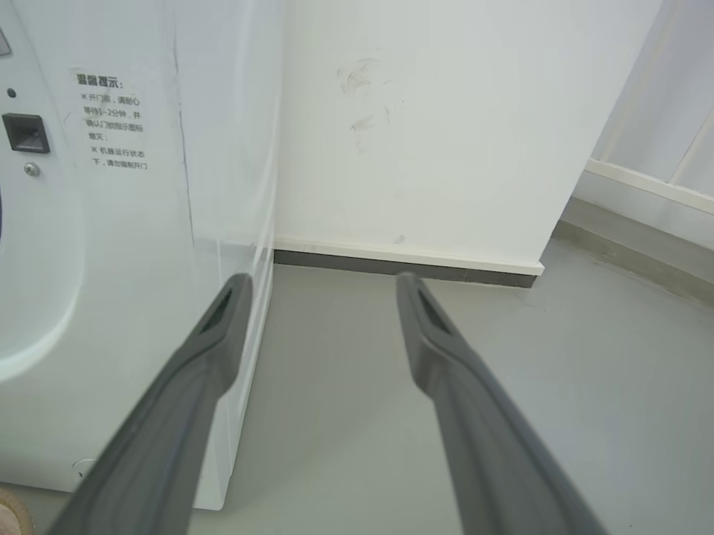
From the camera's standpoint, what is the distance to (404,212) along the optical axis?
905mm

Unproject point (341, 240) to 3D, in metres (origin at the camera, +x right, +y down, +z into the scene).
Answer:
(-0.042, -0.071, 0.943)

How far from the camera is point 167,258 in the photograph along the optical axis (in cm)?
23.1

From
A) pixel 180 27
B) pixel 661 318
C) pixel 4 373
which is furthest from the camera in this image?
pixel 661 318

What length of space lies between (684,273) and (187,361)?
4.865 ft

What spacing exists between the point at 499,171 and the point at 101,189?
2.732 ft

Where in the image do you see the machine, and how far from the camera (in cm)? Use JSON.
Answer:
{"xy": [127, 260], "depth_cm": 22.9}

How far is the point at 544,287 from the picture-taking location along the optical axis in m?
1.071

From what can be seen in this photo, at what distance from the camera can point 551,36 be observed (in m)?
0.722

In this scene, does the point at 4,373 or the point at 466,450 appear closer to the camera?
the point at 466,450

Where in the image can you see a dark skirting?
[410,267]

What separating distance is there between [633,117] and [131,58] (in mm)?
1576

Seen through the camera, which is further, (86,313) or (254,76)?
(254,76)

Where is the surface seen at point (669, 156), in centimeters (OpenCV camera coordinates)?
(102.2, -36.6, 126.8)

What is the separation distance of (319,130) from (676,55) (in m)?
1.170

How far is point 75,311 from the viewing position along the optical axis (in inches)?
9.88

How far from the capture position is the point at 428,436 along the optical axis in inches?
24.67

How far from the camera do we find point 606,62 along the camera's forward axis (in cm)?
75.7

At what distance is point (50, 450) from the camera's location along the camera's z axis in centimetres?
36.2
